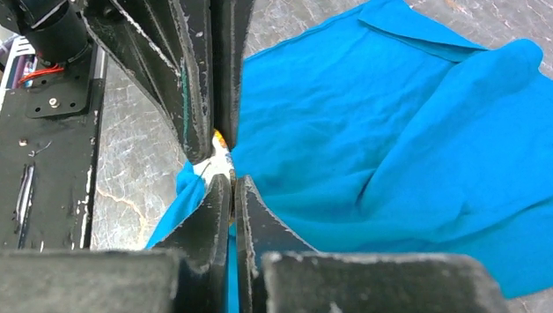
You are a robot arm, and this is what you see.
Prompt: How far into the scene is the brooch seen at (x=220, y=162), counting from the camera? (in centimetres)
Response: 14.9 centimeters

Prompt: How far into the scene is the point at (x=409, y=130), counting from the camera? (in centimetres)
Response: 36.4 centimeters

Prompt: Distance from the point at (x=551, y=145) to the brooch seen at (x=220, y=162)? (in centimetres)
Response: 34.9 centimeters

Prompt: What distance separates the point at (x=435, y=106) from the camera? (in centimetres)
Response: 37.1 centimeters

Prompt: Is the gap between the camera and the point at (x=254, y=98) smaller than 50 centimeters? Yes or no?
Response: Yes

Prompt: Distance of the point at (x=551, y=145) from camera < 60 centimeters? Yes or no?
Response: Yes

